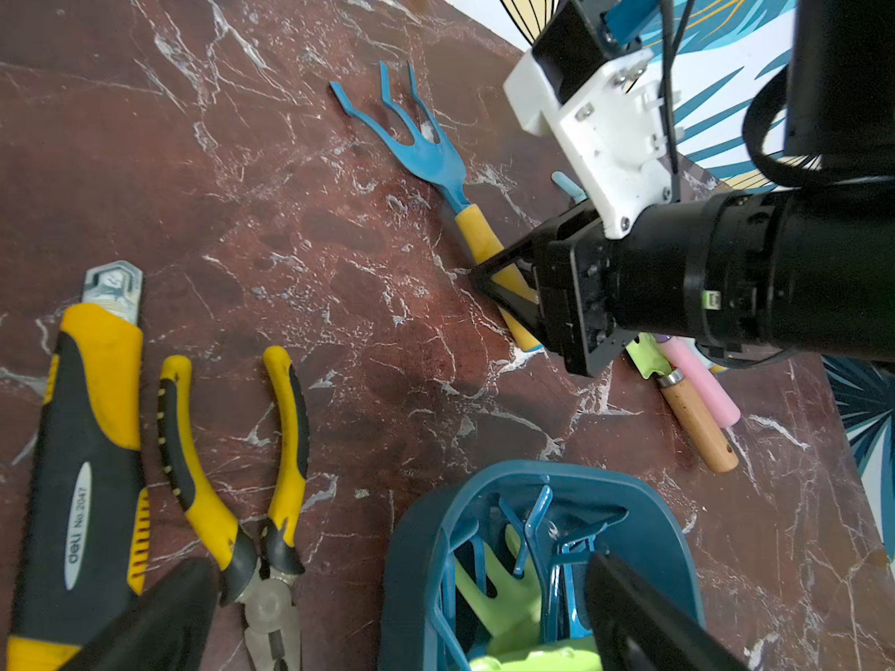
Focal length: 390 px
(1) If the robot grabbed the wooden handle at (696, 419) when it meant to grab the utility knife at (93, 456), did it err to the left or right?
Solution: Right
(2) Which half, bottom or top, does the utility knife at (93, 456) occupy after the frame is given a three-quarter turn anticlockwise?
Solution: Top
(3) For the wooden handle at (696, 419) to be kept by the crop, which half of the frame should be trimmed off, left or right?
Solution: Left
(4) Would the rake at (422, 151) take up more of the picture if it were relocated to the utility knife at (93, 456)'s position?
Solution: Yes
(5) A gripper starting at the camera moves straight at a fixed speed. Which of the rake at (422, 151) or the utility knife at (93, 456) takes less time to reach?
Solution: The utility knife
